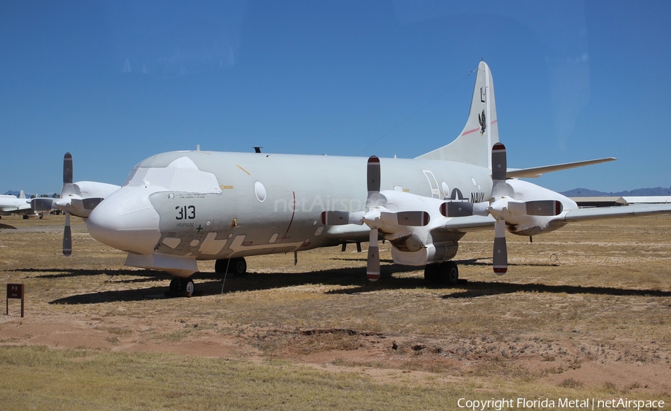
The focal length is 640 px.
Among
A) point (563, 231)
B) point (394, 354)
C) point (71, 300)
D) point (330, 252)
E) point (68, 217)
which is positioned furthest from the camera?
point (563, 231)

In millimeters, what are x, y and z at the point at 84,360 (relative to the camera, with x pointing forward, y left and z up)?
(9742, 3793, -2350)

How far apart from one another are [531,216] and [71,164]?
15.4 meters

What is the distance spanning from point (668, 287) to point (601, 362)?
10.2m

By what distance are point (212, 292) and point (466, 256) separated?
16.2 meters

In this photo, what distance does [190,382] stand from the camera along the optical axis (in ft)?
27.7

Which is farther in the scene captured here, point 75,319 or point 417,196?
point 417,196

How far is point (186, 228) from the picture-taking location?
1609 centimetres

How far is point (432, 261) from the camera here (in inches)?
721

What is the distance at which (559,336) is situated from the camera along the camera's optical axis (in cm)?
1123

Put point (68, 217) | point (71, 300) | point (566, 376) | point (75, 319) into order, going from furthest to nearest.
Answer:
point (68, 217) → point (71, 300) → point (75, 319) → point (566, 376)

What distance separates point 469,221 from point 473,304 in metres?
3.66

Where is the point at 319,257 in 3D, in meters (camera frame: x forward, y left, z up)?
(30.86, 0.77, -2.52)

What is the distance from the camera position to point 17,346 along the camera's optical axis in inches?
421

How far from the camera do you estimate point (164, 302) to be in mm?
16047

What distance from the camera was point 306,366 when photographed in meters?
9.52

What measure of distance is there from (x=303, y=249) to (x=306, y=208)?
171 cm

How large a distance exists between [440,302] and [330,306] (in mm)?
2710

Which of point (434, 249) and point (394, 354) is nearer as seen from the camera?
point (394, 354)

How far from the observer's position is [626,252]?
101ft

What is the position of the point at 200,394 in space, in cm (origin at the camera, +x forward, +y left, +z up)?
(786, 165, -230)

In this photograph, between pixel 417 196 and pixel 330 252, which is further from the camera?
pixel 330 252

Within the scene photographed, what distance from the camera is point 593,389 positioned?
802cm
